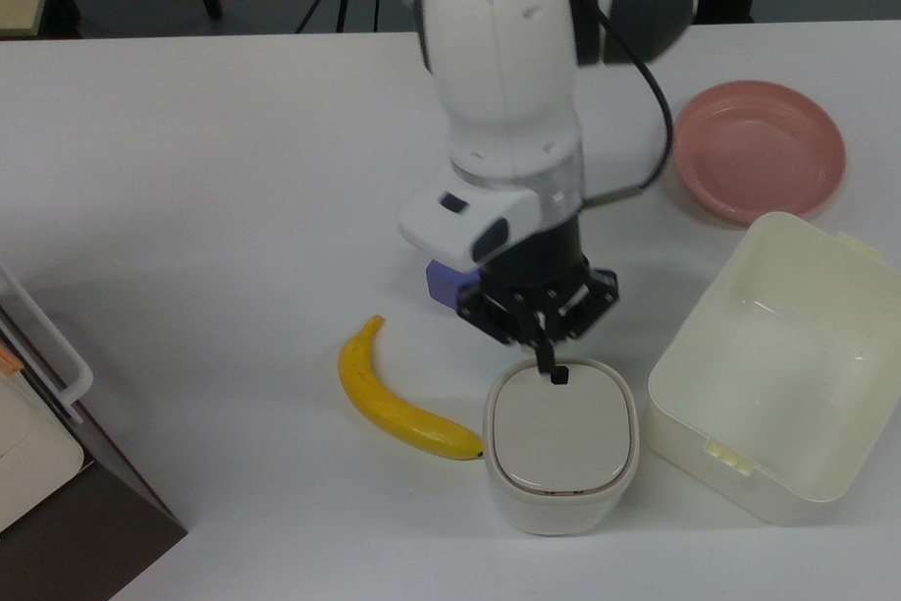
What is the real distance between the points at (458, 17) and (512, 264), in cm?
18.2
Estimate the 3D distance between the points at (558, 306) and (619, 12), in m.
0.214
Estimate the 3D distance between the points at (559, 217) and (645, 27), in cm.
13.0
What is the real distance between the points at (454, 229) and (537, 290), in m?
0.128
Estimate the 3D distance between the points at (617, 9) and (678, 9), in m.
0.040
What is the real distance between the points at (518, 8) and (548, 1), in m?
0.019
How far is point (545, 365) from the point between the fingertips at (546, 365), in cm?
0.6
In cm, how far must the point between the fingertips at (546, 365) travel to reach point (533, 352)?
2.8
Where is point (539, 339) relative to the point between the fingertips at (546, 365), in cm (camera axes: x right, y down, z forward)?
-0.6, -2.2, -3.7
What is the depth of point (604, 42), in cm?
56.6
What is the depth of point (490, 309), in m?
0.688
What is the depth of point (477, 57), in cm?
47.8
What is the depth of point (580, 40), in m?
0.562
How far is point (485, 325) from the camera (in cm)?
68.5
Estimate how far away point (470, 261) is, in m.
0.546
